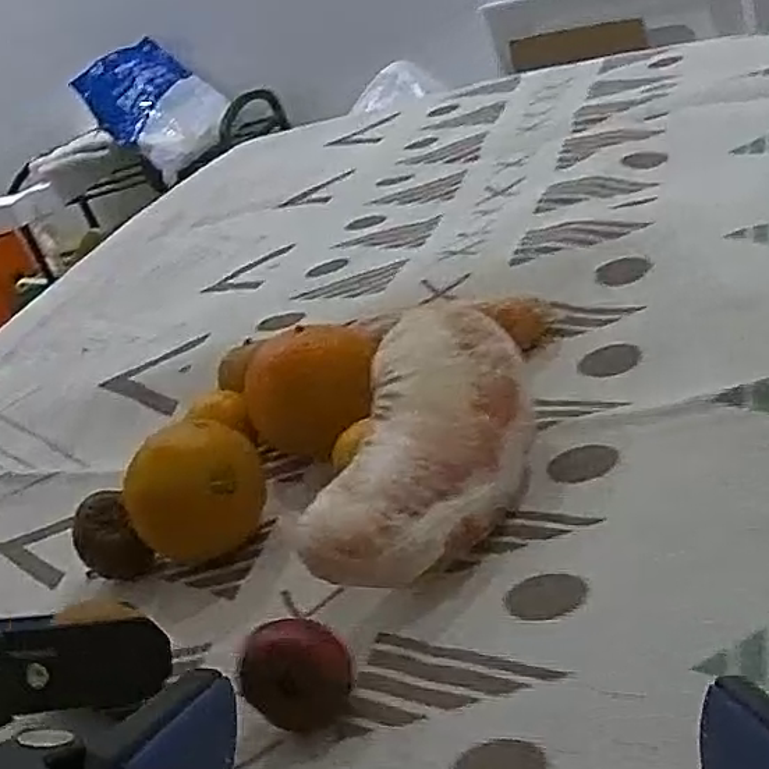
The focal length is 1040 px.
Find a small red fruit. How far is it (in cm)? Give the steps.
Pixel: (291, 674)
Edge pixels: (243, 648), (348, 700)
Apparent span = sqrt((348 - 243)**2 + (700 - 648)**2) = 117 px
Physical span ~ 2.4 cm
Distance = focal length * physical span / apparent span = 1040 * 2.4 / 117 = 21.3 cm
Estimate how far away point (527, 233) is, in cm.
36.5
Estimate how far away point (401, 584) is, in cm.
23.2
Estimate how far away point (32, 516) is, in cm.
33.0
